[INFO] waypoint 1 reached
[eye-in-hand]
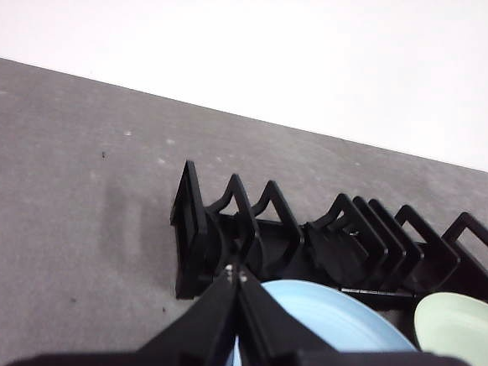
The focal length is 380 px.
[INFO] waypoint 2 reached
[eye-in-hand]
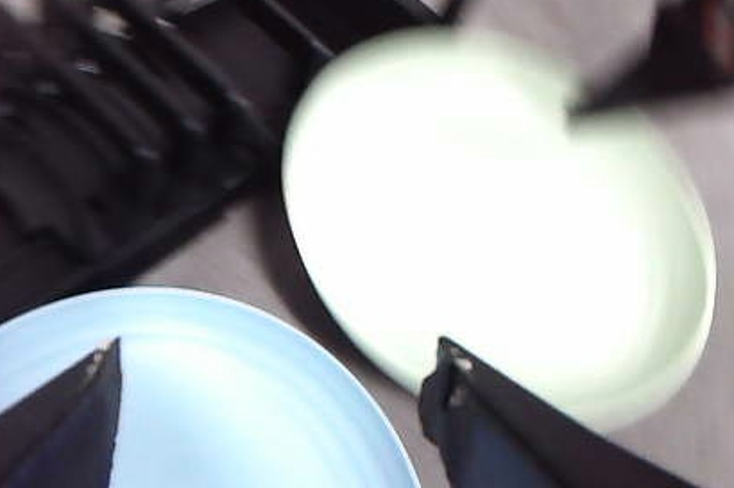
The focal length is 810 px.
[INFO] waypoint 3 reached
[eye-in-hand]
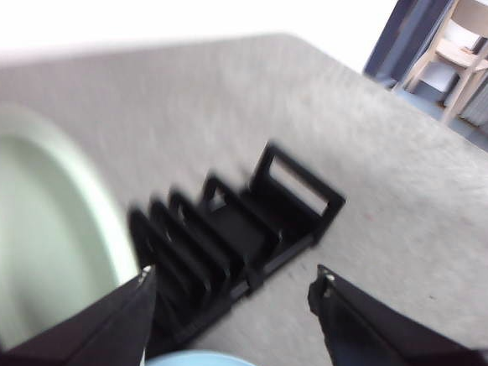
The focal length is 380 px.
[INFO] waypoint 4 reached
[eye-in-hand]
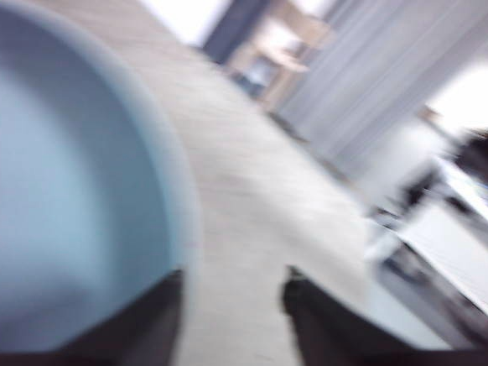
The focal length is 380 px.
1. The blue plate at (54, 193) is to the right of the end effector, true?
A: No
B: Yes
A: No
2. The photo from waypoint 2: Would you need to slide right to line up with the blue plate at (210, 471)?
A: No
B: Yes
A: No
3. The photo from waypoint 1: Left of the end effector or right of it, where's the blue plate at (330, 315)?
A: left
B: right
B: right
